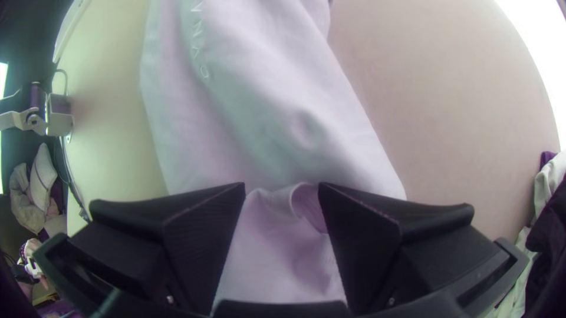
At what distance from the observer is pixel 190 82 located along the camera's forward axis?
11.2cm

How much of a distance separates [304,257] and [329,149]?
0.083 metres

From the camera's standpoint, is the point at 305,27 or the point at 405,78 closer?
the point at 305,27

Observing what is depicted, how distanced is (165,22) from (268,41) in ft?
0.279

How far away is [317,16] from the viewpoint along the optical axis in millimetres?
136

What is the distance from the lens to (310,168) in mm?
97

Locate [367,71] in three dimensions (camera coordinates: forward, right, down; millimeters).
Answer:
(156, 71, -54)

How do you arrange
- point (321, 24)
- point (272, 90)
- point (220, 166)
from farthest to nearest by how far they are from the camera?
point (321, 24) > point (220, 166) > point (272, 90)

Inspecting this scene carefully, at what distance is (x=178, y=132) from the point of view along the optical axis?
111 mm

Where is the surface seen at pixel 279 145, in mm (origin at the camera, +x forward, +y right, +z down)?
(99, -2, 5)

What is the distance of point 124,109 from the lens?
0.195 m

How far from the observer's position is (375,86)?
155 mm

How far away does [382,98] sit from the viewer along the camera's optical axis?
0.153 metres

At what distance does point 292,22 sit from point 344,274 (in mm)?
136

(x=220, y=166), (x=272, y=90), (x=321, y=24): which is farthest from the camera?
(x=321, y=24)

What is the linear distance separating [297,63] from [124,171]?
241 millimetres

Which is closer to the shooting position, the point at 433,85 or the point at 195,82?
the point at 195,82

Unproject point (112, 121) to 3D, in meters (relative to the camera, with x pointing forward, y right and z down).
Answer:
(0.200, -0.230, -0.019)

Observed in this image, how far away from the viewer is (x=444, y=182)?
14.2cm

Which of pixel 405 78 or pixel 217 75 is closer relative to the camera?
pixel 217 75

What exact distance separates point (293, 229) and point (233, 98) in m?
0.087

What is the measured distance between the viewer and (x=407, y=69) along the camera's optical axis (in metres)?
0.150

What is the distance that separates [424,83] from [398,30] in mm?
56
